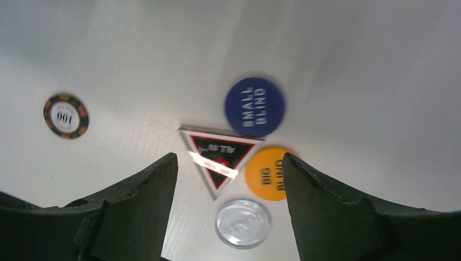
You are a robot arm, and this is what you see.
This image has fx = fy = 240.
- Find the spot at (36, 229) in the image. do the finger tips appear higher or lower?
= Higher
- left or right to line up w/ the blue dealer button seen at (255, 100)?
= right
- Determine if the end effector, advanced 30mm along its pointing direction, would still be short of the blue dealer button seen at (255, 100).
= Yep
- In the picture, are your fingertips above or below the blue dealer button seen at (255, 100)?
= Below
